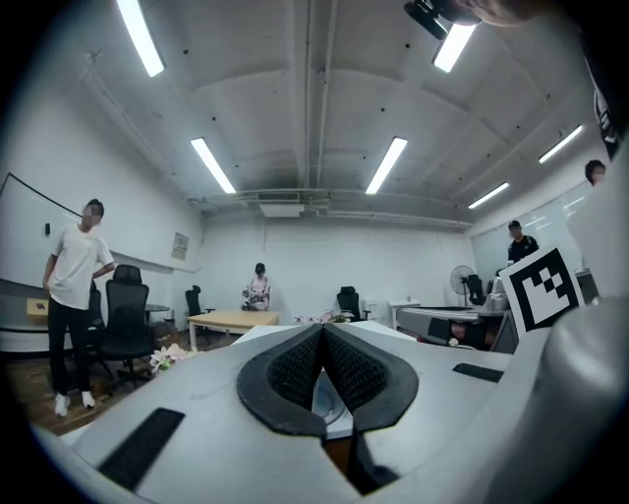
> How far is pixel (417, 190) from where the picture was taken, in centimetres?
375.6
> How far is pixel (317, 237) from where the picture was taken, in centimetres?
367.2
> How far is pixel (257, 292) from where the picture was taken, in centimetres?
259.0
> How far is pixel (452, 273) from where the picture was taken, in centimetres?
340.4
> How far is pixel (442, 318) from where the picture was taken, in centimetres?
12.5
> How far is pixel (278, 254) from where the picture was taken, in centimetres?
349.7
